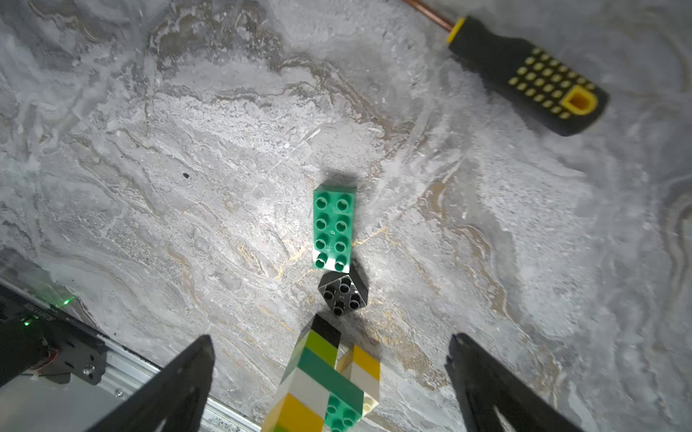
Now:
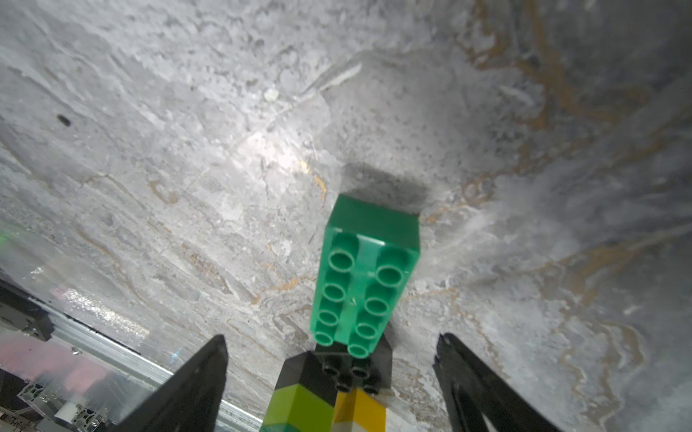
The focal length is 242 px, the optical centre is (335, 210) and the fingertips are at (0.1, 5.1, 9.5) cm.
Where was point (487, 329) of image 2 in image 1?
[411, 251]
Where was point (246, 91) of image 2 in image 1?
[276, 146]
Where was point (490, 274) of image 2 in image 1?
[398, 212]
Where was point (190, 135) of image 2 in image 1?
[249, 170]
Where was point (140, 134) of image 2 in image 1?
[225, 175]
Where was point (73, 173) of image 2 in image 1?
[179, 206]
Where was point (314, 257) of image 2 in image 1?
[312, 227]
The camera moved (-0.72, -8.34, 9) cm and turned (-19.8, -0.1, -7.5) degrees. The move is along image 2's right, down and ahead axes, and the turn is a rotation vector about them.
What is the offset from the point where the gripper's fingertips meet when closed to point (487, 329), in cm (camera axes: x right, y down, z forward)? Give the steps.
Match in image 1: (411, 251)
Lens distortion: small
With the camera's turn undone = (411, 251) rotated by (19.8, 0.1, 7.5) degrees = (411, 176)
Disparity in y = 176 - 329 = -153 px
Pixels from centre = 176 - 210 = -34 px
Depth = (focal length * move down - pixels from centre * move ahead) / disparity = (242 * (-8.34) - (-34) * 9) / (-153) = (-2018.28 - (-306)) / (-153) = -1712.28 / (-153) = 11.2 cm
Right of the camera ~ 7.0 cm
Down from the camera ~ 5.1 cm
Offset = (right, down, depth) - fingertips = (7.0, 5.1, 11.2) - (0.1, 5.1, 9.5) = (6.9, 0.0, 1.7) cm
Would the fingertips close on that exact spot? no
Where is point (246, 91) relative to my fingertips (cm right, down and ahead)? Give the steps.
Match in image 1: (276, 146)
Lens distortion: small
With the camera's turn undone = (276, 146) rotated by (19.8, 0.1, 7.5) degrees = (282, 34)
Disparity in y = 34 - 91 = -57 px
Pixels from centre = 34 - 210 = -176 px
Depth = (focal length * move down - pixels from centre * move ahead) / disparity = (242 * (-8.34) - (-176) * 9) / (-57) = (-2018.28 - (-1584)) / (-57) = -434.28 / (-57) = 7.6 cm
Right of the camera ~ -2.8 cm
Down from the camera ~ -3.4 cm
Offset = (right, down, depth) - fingertips = (-2.8, -3.4, 7.6) - (0.1, 5.1, 9.5) = (-2.9, -8.5, -1.9) cm
Would the fingertips close on that exact spot? no
